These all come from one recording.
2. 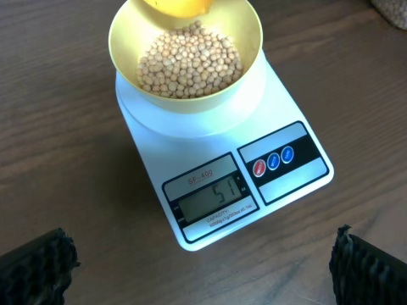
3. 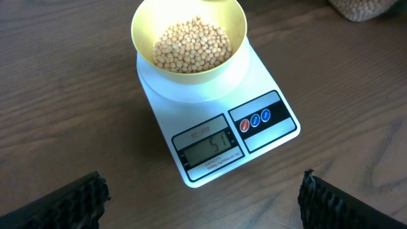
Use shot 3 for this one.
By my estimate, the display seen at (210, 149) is 23 centimeters from the camera.
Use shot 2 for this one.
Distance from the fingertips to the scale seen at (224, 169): 15 centimeters.
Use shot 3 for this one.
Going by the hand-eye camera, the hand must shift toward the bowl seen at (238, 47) up.
